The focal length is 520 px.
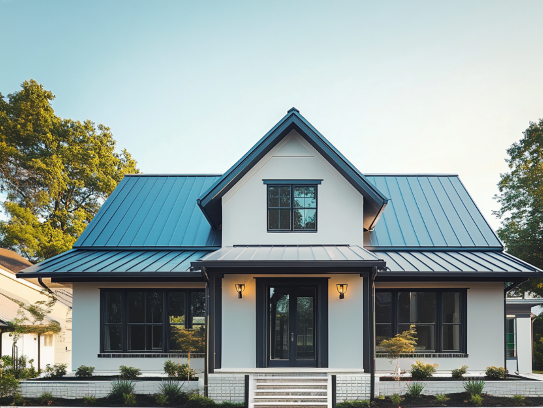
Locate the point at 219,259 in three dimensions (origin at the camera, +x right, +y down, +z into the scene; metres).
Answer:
(-1.39, 1.49, 14.25)

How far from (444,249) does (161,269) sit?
9394 millimetres

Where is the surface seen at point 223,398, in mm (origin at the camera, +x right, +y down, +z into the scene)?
(-1269, 5167, 14032)

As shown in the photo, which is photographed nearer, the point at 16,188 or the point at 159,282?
the point at 159,282

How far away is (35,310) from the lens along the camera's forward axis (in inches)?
725

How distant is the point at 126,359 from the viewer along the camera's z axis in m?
16.7

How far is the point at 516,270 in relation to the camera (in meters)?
15.2

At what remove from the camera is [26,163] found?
4074 centimetres

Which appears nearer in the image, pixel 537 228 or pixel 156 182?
pixel 156 182

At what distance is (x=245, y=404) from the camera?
45.2 ft

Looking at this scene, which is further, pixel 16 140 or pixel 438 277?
pixel 16 140

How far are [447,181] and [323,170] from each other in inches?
300

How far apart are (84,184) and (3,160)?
5.90m

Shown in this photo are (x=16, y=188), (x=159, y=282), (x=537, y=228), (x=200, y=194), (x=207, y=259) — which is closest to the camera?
(x=207, y=259)

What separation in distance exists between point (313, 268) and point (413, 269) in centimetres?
313

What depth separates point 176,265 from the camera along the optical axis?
16484 mm

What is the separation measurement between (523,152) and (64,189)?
3358 cm

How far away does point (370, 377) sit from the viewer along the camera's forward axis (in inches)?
552

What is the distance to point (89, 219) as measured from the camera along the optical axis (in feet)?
141

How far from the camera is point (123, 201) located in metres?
21.1

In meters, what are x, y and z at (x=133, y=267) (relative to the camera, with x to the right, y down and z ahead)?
(-4.24, 1.96, 16.35)

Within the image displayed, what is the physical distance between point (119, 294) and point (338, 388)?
765 cm

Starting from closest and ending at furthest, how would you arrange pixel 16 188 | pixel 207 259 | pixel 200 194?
pixel 207 259, pixel 200 194, pixel 16 188
